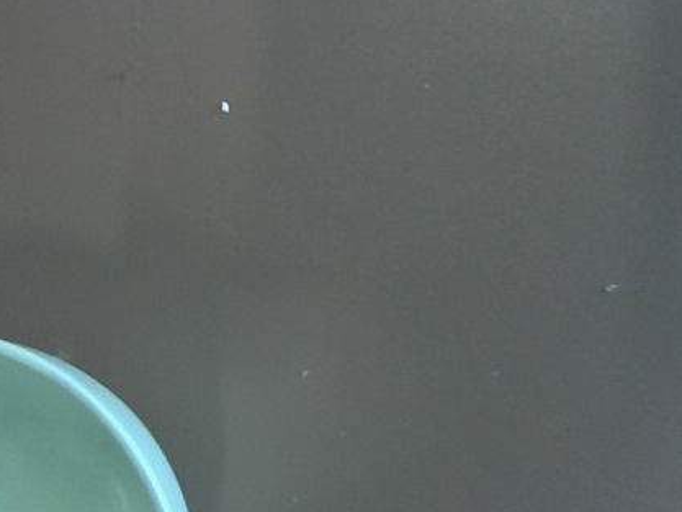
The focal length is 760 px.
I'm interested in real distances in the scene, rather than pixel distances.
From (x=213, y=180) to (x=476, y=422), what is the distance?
108 mm

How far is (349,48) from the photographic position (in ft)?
0.766

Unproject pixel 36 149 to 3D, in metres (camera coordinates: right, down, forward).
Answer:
(-0.101, -0.035, 0.244)

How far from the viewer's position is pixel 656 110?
0.223 metres

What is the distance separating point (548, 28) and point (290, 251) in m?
0.102

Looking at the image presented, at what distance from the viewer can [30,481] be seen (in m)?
0.231

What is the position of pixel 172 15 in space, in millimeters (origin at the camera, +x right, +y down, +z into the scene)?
(-55, -78, 240)

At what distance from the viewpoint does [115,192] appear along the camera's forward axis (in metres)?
0.240

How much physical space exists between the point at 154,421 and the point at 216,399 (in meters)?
0.022

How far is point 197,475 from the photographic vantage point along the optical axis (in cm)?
23.5

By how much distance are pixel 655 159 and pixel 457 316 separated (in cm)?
7.2

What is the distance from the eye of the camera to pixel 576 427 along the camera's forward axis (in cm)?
22.3

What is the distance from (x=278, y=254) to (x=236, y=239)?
1.4cm

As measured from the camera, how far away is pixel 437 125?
23.0cm

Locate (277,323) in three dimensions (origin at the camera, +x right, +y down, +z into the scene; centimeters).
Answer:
(-2.0, 2.1, 23.3)

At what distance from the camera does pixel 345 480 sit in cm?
23.0

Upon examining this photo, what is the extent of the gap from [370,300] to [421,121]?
0.056m

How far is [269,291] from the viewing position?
23.4 cm
